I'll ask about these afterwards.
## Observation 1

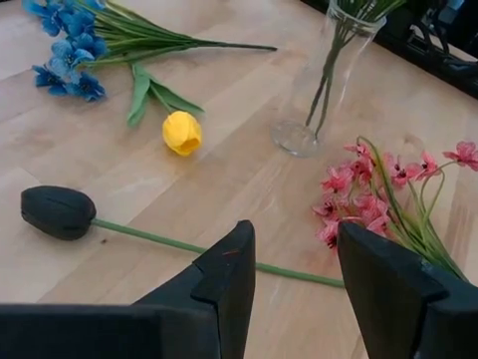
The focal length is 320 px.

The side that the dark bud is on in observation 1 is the left.
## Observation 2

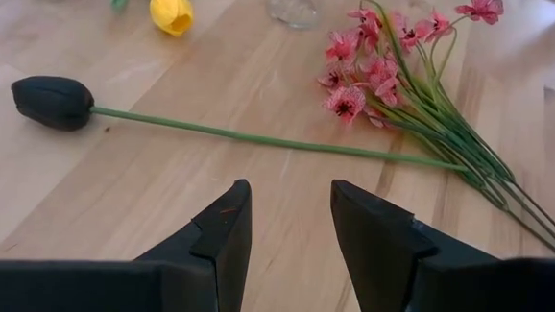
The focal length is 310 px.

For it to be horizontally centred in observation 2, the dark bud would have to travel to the right.
